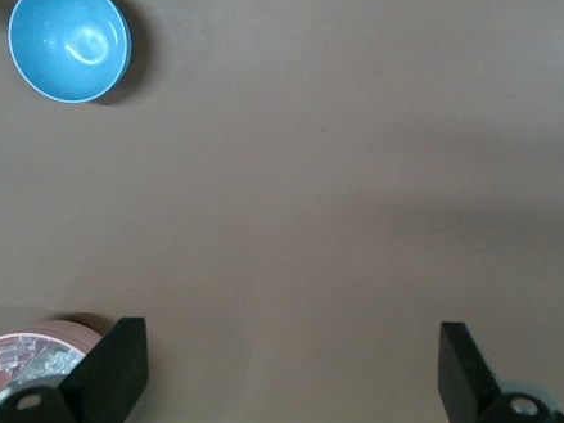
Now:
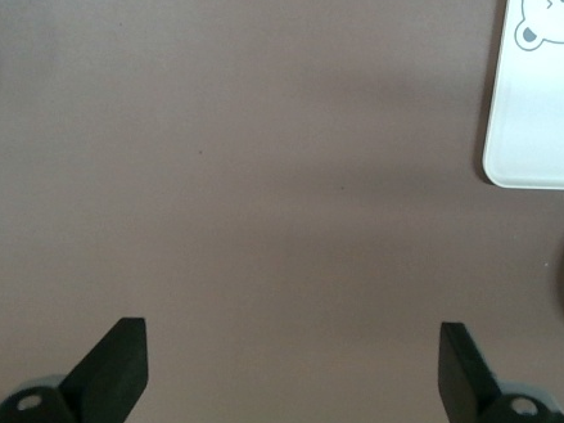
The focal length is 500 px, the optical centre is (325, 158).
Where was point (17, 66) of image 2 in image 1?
[182, 56]
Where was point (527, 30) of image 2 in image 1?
out of view
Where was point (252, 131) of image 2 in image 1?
[368, 113]
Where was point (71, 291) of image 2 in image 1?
[210, 247]
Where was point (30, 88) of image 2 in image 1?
[190, 73]
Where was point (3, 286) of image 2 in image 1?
[158, 239]
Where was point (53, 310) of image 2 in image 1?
[195, 263]
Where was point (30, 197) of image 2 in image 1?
[184, 164]
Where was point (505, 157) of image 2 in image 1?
out of view
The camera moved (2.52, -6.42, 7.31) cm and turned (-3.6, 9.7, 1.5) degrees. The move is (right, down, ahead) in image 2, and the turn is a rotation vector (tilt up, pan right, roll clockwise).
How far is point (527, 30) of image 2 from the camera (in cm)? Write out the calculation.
Match in image 1: out of view, so can't triangulate
Depth by eye ≈ 53.8 cm
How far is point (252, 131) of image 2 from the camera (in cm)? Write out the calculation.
Match in image 1: (368, 113)
Lens distortion: small
Without the rotation = (368, 113) rotated by (3.6, -9.7, -1.5) degrees = (282, 81)
Shift in y = 81 − 131 = -50 px
Pixels from centre = 81 − 158 = -77 px
Depth = (focal length × move down − pixels from centre × move ahead) ÷ shift = (500 × (-6.42) − (-77) × 7.31) ÷ (-50) = (-3210 − (-562.87)) ÷ (-50) = -2647.13 ÷ (-50) = 52.9 cm
